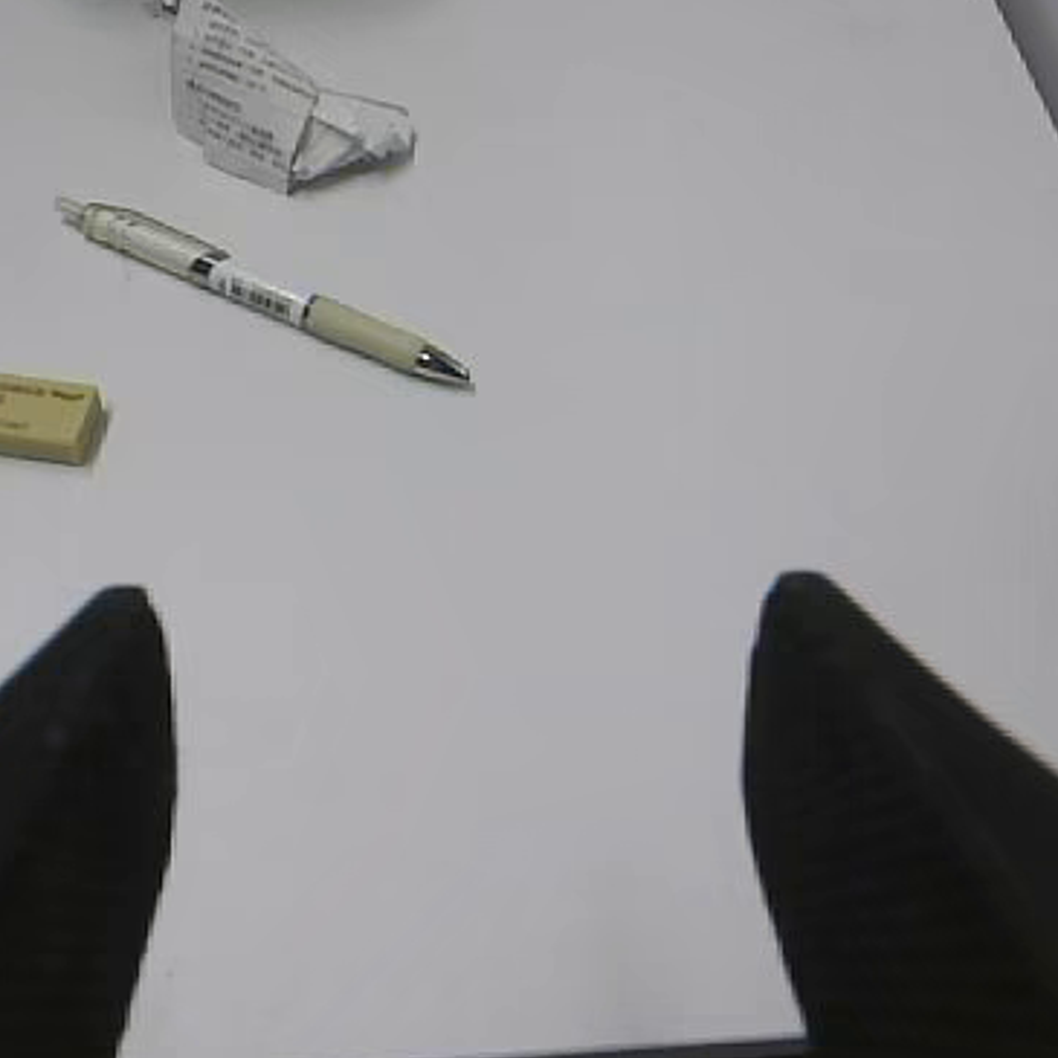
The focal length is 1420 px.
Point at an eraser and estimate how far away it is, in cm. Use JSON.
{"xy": [50, 421], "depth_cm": 39.6}
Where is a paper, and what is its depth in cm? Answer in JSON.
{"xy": [268, 126], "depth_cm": 46.0}
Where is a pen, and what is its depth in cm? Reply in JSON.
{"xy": [120, 227], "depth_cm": 44.6}
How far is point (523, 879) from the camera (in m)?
0.336
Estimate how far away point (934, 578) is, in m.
0.394
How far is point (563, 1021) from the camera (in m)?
0.317
